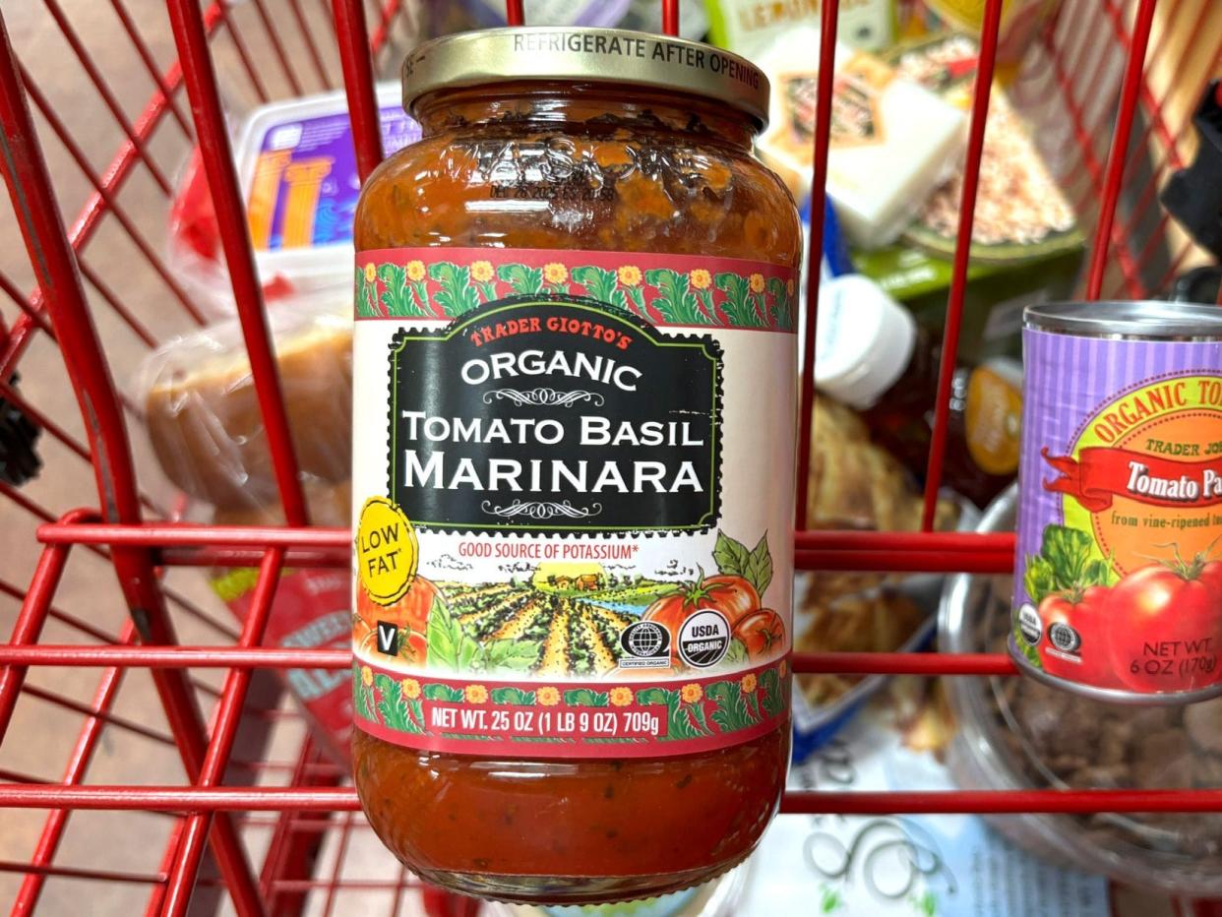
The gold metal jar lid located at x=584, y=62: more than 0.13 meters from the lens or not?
yes
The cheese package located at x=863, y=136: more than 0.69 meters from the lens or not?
no
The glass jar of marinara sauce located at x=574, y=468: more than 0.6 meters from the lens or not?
no
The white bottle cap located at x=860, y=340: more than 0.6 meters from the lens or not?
no
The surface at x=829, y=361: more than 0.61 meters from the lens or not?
no
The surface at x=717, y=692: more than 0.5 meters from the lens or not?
no
